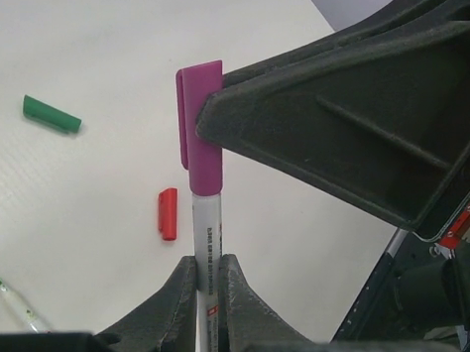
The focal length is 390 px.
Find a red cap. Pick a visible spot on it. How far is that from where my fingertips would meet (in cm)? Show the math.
Where the fingertips would meet: at (209, 263), depth ~ 14.8 cm
Red cap: at (168, 199), depth ~ 30.4 cm
Ahead = object depth - fingertip depth = 30.4 - 14.8 = 15.6 cm
Right of the fingertips ~ -4.1 cm
Down from the fingertips ~ -2.4 cm
Distance = sqrt(ahead**2 + right**2 + down**2) = sqrt(15.6**2 + (-4.1)**2 + (-2.4)**2) = 16.3 cm
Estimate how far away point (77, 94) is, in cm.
30.6
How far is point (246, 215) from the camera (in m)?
0.351
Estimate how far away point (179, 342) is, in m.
0.072
